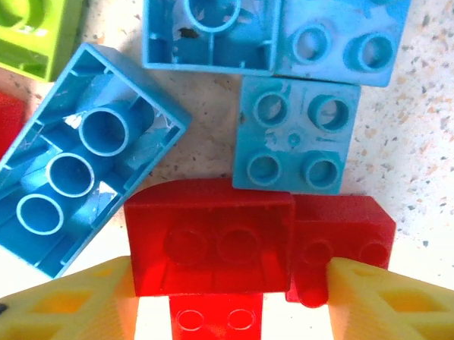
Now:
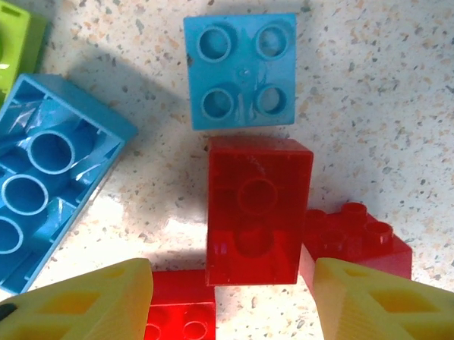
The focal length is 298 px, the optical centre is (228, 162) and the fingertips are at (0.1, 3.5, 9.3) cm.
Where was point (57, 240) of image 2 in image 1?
[98, 227]
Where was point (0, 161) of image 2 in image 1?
[46, 136]
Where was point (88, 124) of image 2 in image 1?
[146, 106]
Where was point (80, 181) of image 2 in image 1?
[125, 165]
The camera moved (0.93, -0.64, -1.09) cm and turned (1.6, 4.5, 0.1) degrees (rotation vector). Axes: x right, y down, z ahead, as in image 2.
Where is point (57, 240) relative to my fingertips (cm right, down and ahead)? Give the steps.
In image 1: (98, 227)
Lens distortion: small
Without the rotation = (98, 227) rotated by (-1.6, -4.5, -0.1) degrees = (68, 239)
Shift in x = 68 - 57 = 11 px
Pixels from centre = 68 - 228 = -160 px
Depth = (focal length · move right - pixels from centre · move ahead) / shift = (298 · 0.93 - (-160) · (-1.09)) / 11 = (277.14 - 174.4) / 11 = 102.74 / 11 = 9.3 cm
Right of the camera = (x - centre x) · depth / focal length = (57 - 228) · 9.3 / 298 = -5.3 cm
Down from the camera = (y - centre y) · depth / focal length = (240 - 162) · 9.3 / 298 = 2.4 cm
Offset = (right, down, depth) - fingertips = (-5.3, 2.4, 9.3) - (0.1, 3.5, 9.3) = (-5.4, -1.1, 0.0) cm
Is that point where the fingertips would close? no
